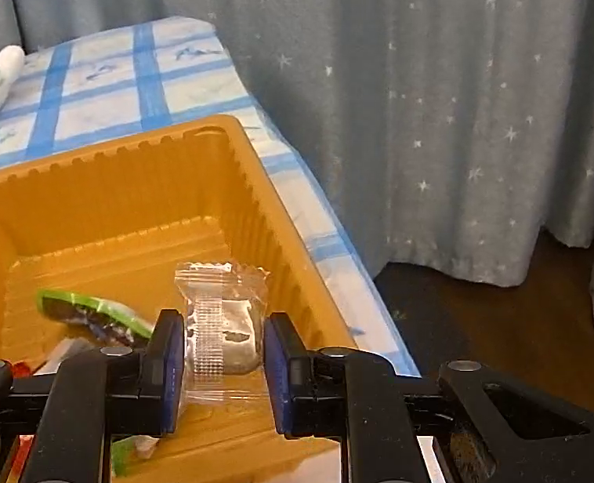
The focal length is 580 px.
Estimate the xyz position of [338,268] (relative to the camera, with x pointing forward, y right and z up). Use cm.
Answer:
(35.9, 2.6, -1.7)

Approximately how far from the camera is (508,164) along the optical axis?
112.2 cm

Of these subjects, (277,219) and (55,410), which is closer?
(55,410)

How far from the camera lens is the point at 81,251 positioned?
0.391 meters

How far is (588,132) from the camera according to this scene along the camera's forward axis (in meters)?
1.169

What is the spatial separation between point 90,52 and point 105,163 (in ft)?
1.307

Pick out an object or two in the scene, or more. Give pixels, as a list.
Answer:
- clear-wrapped pale snack (220, 327)

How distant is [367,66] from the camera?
996 millimetres

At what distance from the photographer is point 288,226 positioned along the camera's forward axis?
297 millimetres

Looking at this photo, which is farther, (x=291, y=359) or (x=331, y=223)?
(x=331, y=223)

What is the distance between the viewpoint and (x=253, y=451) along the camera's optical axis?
199 mm

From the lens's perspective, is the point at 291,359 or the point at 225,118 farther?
the point at 225,118

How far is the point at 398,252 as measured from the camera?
1341 mm

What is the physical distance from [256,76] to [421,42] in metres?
0.325

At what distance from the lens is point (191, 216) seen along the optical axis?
408mm

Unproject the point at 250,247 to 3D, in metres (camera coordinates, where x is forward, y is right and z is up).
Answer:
(0.337, -0.027, -0.003)

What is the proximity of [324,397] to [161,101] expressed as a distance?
510 millimetres

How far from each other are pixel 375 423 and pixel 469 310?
1277 millimetres
